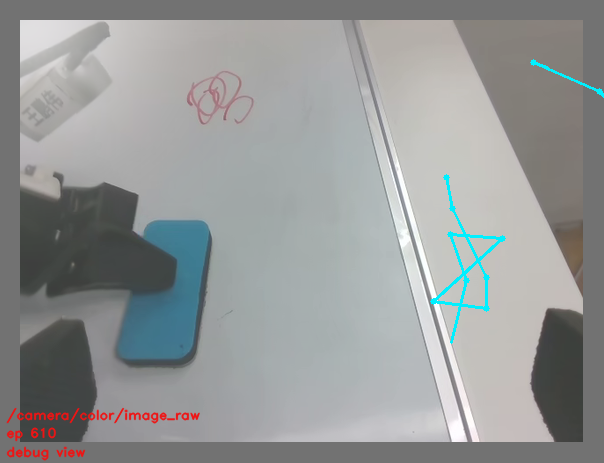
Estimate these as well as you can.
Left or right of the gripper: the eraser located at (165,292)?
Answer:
Left, as far as I can tell.
